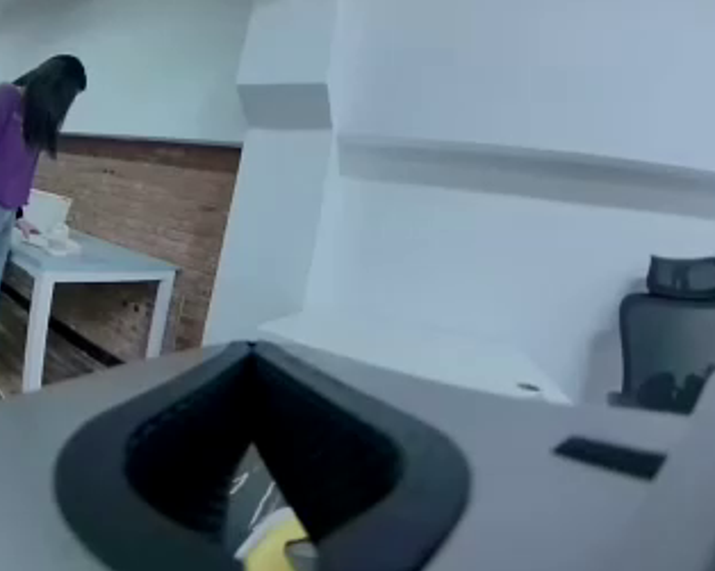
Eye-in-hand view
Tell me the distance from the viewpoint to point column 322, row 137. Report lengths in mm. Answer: About 1270 mm.
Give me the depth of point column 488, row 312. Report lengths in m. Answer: About 1.384 m.
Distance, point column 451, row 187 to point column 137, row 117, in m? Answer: About 1.692 m.
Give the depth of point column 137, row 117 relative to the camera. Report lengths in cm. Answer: About 148.6 cm.
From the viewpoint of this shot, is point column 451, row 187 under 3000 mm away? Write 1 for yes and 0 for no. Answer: 1
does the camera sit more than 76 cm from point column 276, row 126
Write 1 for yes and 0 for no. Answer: 1
